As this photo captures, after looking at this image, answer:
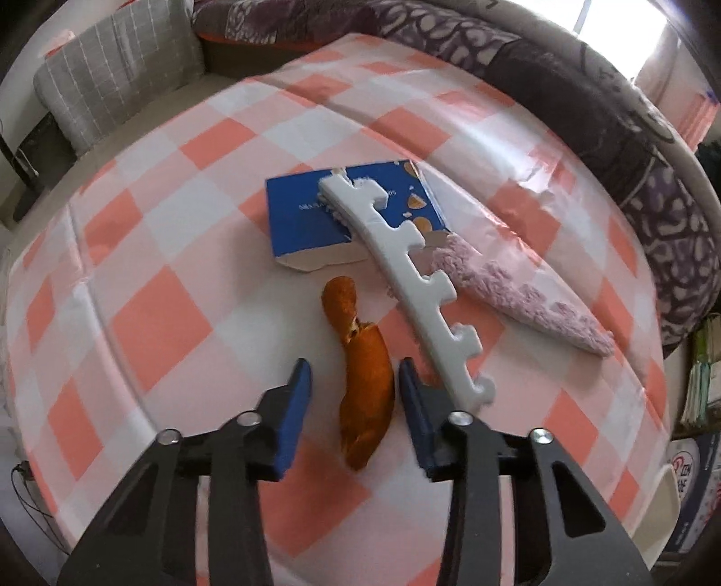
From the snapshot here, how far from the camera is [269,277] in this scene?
0.143 metres

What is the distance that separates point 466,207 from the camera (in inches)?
6.70

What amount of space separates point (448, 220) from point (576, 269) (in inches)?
4.37

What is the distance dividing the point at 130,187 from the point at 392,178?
21.5cm

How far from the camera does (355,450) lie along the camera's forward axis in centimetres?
10.1

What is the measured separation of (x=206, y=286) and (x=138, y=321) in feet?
0.167

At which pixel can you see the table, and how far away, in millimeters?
(149, 325), 127 millimeters

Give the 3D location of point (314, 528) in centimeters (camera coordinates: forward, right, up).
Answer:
(9.7, -1.9, -10.9)

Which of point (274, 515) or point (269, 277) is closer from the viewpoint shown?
point (274, 515)

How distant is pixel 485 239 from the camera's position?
0.162 meters

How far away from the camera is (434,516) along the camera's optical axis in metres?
0.102

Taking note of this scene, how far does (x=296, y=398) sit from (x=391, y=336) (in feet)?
0.195

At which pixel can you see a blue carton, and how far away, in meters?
[311,217], 0.138 meters

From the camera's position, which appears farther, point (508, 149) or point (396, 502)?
point (508, 149)

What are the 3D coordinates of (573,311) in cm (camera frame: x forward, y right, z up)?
(14.1, 14.4, -0.8)

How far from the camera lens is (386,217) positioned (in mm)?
139

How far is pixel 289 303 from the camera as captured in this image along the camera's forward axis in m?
0.139

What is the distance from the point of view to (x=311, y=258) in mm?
138

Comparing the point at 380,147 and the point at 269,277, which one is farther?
the point at 380,147

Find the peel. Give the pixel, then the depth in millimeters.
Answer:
(364, 383), 109 millimeters

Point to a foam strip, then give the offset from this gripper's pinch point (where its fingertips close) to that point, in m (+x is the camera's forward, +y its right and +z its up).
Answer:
(419,289), offset (-0.011, 0.028, 0.039)
